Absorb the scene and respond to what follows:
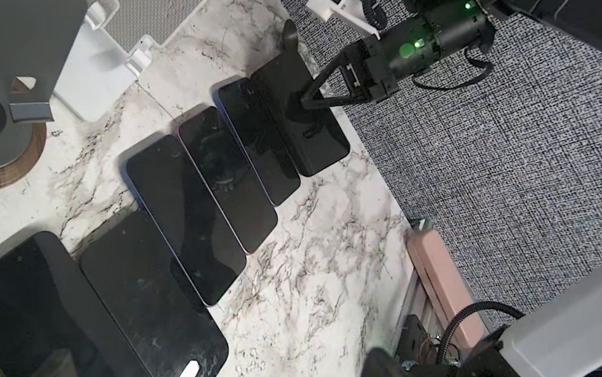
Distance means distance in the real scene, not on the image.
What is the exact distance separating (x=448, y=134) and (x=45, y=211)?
0.621 metres

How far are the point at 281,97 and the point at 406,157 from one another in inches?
12.33

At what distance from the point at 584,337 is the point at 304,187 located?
0.956 ft

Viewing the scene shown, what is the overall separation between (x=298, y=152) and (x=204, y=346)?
0.257 meters

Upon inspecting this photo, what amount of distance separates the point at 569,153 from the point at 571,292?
0.288 metres

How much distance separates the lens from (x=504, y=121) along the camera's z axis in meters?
0.664

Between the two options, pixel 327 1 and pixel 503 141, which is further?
pixel 503 141

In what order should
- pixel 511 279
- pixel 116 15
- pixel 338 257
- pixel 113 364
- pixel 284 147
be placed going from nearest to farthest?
1. pixel 113 364
2. pixel 116 15
3. pixel 284 147
4. pixel 338 257
5. pixel 511 279

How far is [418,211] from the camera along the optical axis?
31.07 inches

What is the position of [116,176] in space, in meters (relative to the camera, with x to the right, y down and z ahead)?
(-0.160, -0.009, 0.312)

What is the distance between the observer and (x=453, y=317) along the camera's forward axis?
26.14 inches

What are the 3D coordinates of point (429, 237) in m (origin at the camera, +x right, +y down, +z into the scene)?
(0.195, 0.069, 0.691)

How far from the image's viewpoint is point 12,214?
0.241 metres

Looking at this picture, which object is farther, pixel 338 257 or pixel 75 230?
pixel 338 257

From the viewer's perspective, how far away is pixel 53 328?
240 millimetres

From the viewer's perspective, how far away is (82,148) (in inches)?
11.54

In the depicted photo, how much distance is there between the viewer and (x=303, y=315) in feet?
1.479

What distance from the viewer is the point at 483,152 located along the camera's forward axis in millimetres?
696

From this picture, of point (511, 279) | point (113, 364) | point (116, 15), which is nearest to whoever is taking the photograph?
point (113, 364)

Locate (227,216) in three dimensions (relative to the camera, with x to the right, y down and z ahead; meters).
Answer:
(-0.076, 0.026, 0.390)

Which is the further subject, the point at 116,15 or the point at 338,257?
the point at 338,257

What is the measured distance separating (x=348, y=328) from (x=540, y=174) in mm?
393

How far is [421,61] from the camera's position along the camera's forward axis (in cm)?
45.8
